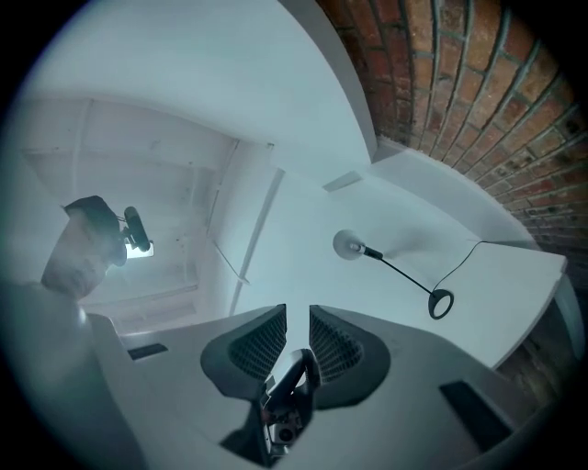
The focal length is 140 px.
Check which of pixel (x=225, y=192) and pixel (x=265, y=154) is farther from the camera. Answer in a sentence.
It would be pixel (x=225, y=192).

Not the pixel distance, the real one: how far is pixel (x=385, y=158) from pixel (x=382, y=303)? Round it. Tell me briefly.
Approximately 31 inches.

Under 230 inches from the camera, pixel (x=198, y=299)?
Yes.

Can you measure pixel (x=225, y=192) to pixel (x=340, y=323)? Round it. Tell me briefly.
About 70 inches, straight-line.

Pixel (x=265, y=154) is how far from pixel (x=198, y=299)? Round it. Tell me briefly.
Somewhere around 120 inches.

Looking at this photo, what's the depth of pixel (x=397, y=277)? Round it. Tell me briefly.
26 inches, roughly.

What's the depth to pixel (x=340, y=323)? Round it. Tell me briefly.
Maybe 3 inches.

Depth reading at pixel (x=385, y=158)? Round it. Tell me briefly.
About 21 inches.

